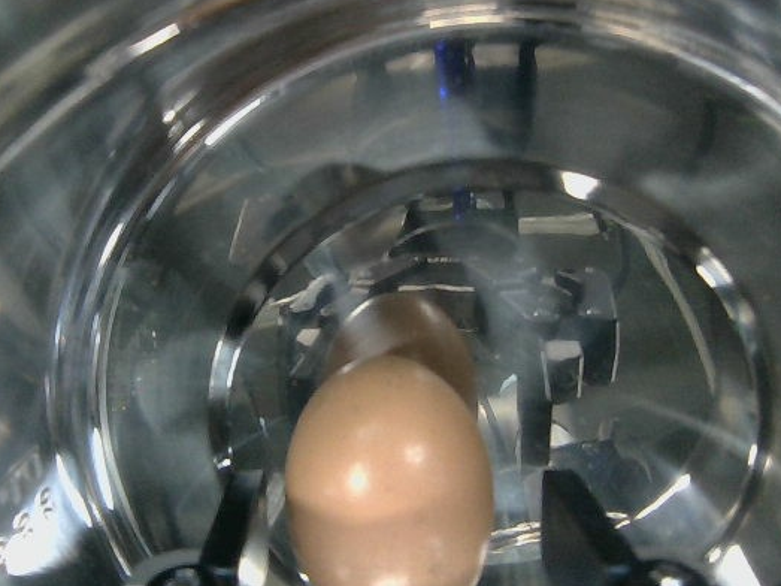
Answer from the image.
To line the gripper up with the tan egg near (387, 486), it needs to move 0.6 cm left.
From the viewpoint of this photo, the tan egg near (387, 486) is 12.2 cm away.
